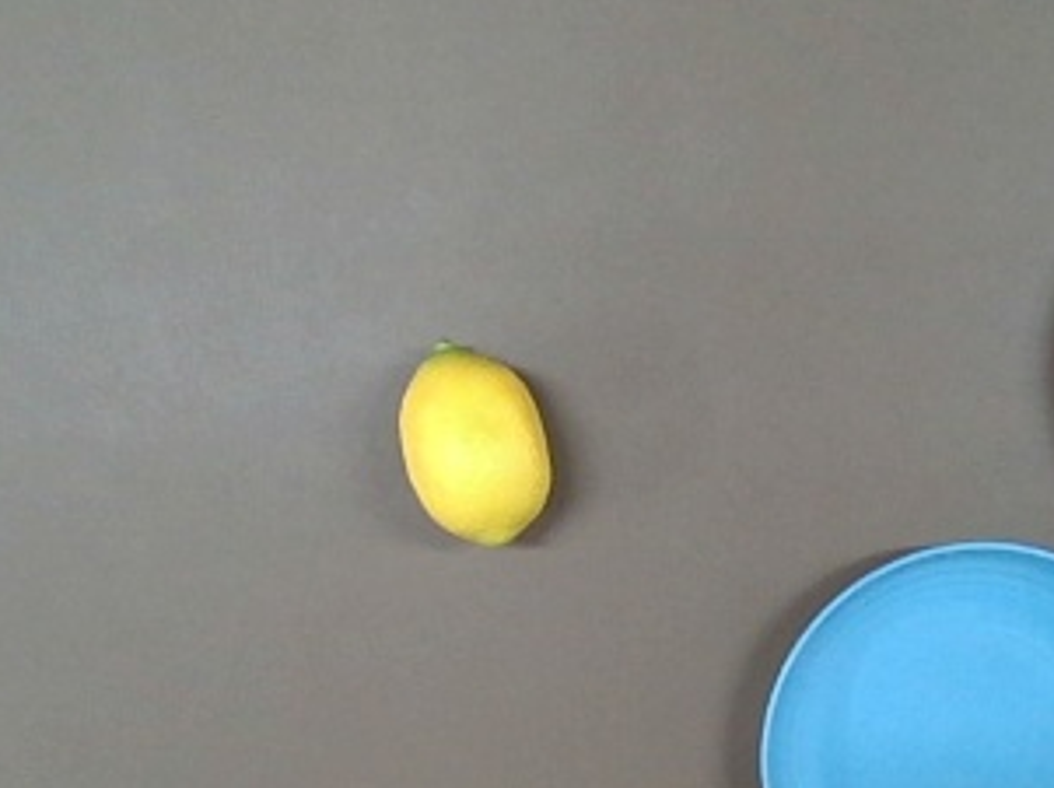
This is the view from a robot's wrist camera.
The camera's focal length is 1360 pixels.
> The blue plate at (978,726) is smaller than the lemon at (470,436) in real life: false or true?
false
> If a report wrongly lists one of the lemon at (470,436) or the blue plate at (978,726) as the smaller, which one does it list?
the blue plate
